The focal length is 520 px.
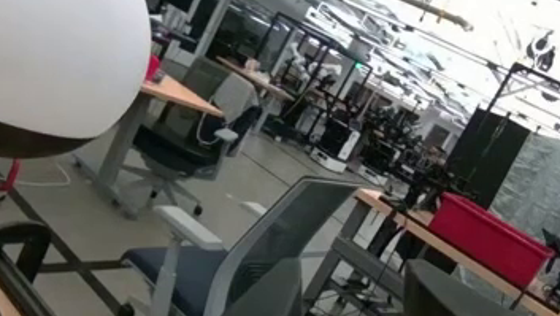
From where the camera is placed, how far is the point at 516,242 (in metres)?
2.336

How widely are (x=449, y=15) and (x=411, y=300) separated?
5.335m

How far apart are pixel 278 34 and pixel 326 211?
159.46 inches

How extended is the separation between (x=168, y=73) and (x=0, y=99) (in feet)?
11.288

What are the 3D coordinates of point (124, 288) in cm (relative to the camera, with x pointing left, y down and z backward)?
(71.3, 60.1, -233.8)

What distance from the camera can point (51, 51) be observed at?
0.363m

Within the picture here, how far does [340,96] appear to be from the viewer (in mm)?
5381

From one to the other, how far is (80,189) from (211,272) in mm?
1721

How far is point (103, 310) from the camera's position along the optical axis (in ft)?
6.903

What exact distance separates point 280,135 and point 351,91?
895 mm

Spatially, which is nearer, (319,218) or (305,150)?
(319,218)

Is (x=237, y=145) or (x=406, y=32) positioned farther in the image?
(x=406, y=32)

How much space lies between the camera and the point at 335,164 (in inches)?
209.82

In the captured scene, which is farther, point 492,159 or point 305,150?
point 305,150

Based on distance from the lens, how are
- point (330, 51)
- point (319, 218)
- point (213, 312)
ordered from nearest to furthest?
point (213, 312), point (319, 218), point (330, 51)

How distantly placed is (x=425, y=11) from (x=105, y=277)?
4099 millimetres

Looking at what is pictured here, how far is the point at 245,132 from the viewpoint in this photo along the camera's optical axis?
141.03 inches

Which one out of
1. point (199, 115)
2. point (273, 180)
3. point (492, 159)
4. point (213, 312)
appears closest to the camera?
point (213, 312)

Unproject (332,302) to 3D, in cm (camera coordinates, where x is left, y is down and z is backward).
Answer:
(-33.4, 91.9, -317.8)

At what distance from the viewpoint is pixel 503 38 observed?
15.889 ft

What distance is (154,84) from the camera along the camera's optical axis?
2.865 meters

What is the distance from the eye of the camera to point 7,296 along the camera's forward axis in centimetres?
56.9

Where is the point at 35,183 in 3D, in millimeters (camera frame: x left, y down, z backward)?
(1353, 146, -2875)
